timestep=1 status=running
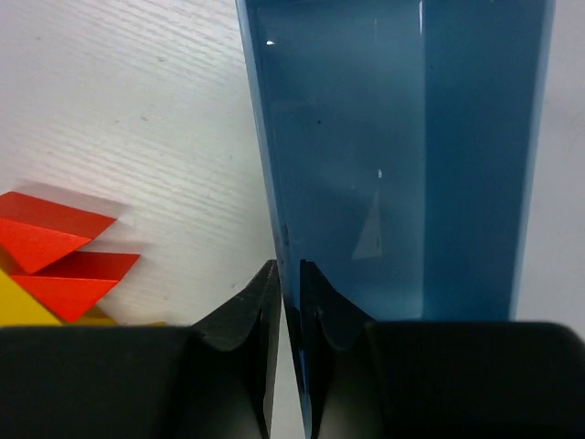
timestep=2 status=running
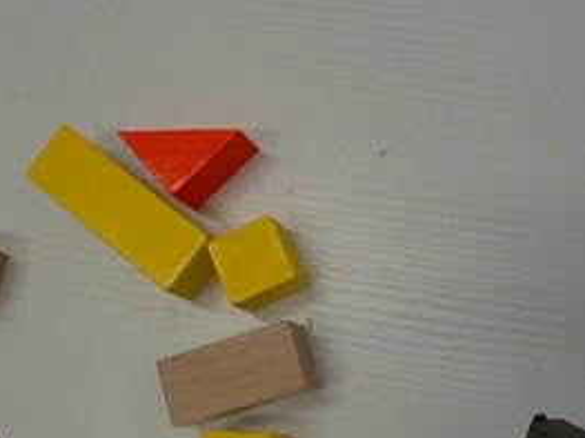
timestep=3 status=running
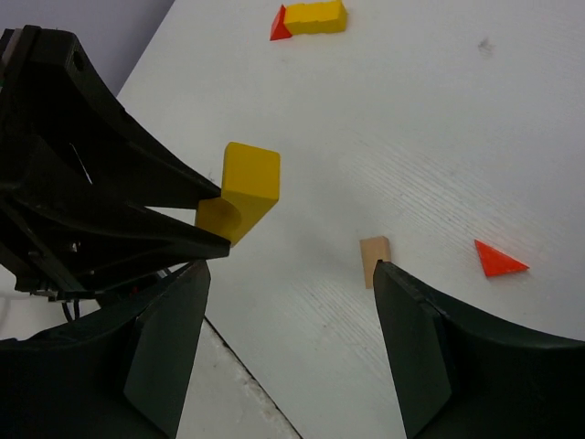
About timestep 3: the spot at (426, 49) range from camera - 39 cm
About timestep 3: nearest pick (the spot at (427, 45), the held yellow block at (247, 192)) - the held yellow block at (247, 192)
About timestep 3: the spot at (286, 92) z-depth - 46 cm
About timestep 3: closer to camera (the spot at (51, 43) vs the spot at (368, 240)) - the spot at (51, 43)
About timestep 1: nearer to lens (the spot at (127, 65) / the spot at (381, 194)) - the spot at (127, 65)
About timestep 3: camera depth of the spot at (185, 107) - 54 cm
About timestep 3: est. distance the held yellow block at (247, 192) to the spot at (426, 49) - 34 cm
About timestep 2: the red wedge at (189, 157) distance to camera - 31 cm
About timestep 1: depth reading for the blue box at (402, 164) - 17 cm
